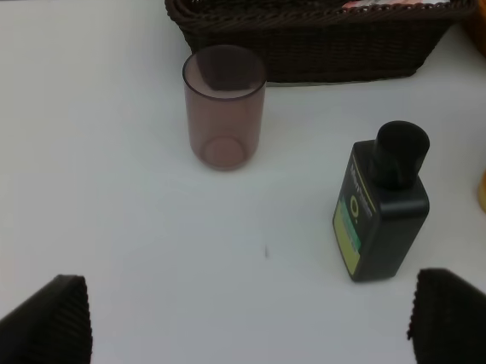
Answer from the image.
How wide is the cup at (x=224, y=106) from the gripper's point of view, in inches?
Close to 2.5 in.
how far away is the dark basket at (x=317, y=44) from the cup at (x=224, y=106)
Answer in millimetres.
Approximately 144 mm.
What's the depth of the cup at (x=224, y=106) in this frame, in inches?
Approximately 15.8 in.
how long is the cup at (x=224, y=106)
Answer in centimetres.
That's around 11.1 cm.
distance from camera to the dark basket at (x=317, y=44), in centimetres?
Its depth is about 49.5 cm.
